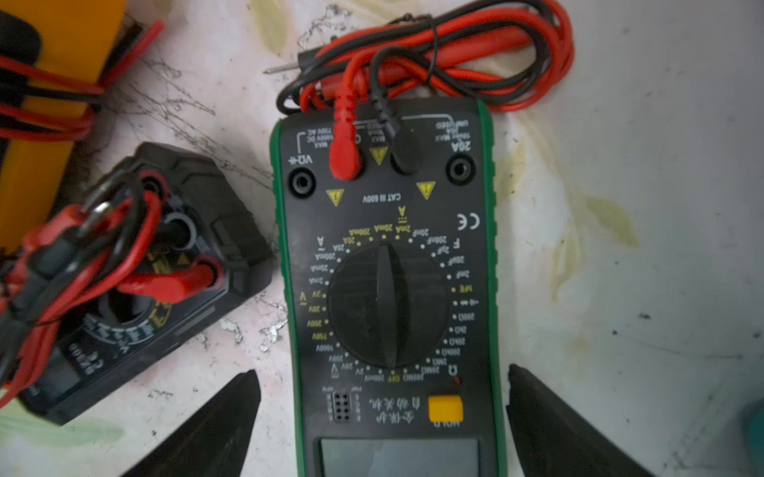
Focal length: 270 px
If this photo were flipped upside down, would the green multimeter appear above the red plug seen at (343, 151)?

yes

When a scanner sweeps this picture from top to bottom, does it reach the red plug later than the green multimeter?

no

